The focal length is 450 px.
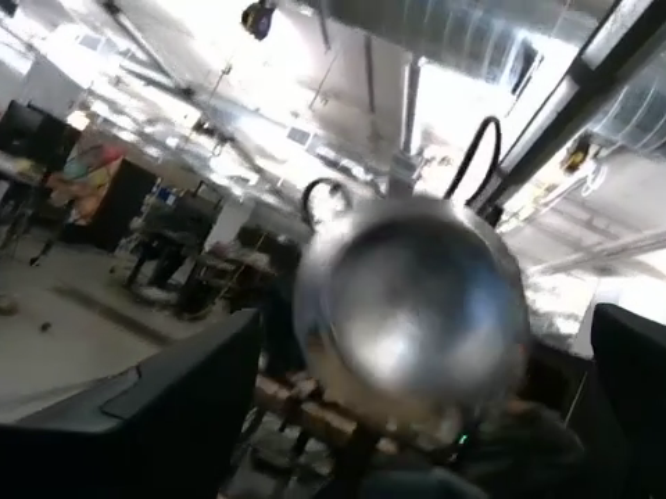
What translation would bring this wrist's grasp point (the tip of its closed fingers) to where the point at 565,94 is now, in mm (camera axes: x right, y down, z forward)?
(887, -626, 1563)

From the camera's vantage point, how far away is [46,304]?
13.880 ft

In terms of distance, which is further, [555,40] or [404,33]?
[404,33]

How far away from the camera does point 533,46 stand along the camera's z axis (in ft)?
6.56

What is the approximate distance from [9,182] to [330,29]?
9.212 feet

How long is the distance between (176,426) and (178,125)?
240.36 inches

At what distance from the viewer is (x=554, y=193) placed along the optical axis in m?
3.78

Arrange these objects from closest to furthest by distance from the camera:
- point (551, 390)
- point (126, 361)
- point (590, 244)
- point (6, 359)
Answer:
point (551, 390)
point (6, 359)
point (126, 361)
point (590, 244)

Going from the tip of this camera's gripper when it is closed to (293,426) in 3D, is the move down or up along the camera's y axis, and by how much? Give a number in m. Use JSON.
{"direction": "down", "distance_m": 0.627}

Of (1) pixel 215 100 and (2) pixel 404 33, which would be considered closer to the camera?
(2) pixel 404 33

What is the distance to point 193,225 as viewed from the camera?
5.71 meters

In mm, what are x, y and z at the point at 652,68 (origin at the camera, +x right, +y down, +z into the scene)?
(1445, -821, 1886)

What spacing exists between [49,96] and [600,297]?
20.628 ft

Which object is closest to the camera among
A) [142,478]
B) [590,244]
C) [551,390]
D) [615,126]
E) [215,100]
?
[142,478]

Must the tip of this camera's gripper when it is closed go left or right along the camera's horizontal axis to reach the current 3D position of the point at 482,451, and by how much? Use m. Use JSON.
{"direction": "right", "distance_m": 0.600}

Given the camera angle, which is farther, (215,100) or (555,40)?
(215,100)

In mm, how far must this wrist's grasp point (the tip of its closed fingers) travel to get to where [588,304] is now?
5346

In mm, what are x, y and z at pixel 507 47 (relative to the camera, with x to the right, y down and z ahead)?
(839, -973, 2088)

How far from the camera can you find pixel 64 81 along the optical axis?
5171 millimetres

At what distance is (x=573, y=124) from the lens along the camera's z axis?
1.79m

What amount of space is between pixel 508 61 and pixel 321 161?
3.65m

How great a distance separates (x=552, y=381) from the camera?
191.1 cm

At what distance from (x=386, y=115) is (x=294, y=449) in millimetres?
3096

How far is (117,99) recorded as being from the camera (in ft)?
18.62

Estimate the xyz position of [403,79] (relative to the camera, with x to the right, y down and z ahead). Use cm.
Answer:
(59.0, -141.7, 371.3)

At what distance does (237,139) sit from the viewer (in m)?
5.65

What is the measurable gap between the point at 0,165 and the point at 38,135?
0.54 m
